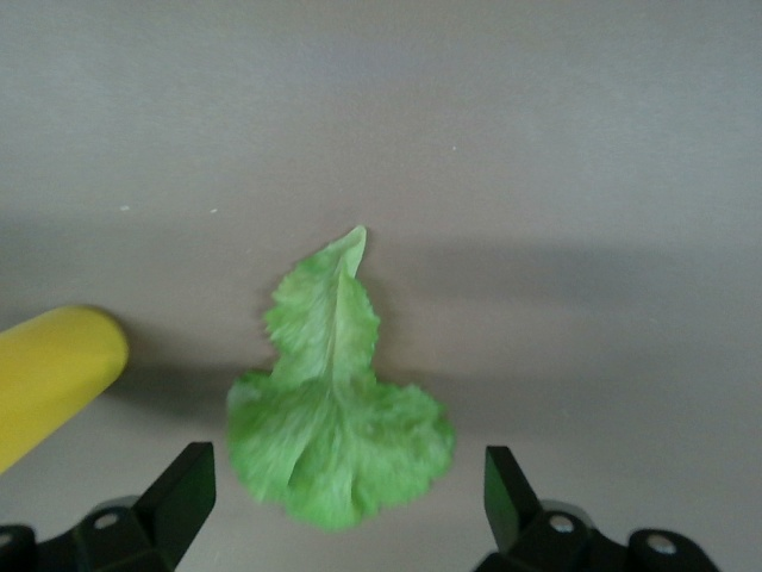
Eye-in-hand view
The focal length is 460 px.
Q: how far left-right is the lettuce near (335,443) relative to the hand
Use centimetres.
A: left: 1.5
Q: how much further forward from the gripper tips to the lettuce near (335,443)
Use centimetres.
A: 8.5
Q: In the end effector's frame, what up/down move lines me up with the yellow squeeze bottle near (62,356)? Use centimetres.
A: up: 2.7
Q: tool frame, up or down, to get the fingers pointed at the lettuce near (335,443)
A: down
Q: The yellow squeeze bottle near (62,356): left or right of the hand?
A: left
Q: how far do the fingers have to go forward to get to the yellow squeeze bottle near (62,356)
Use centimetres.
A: 3.5
